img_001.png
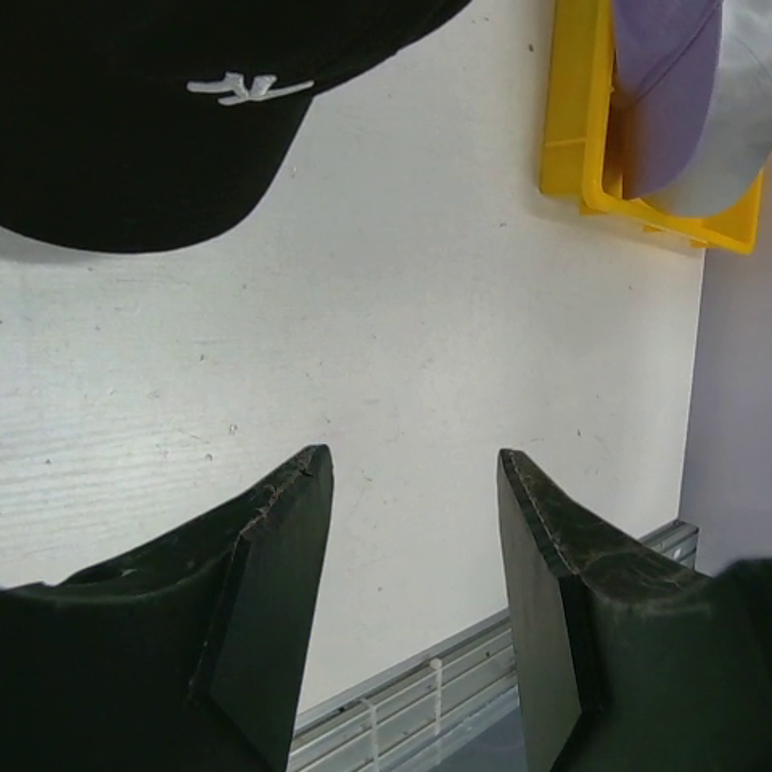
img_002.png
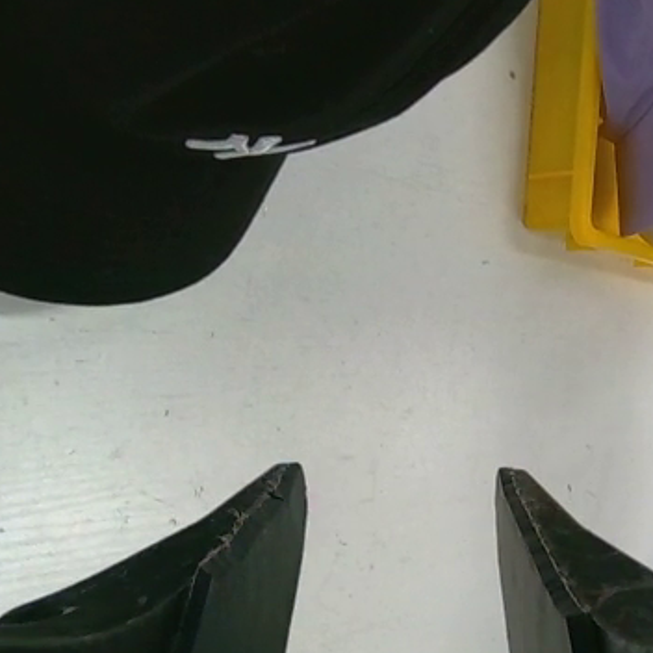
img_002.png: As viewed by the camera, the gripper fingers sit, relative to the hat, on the left.
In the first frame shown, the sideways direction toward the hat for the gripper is left.
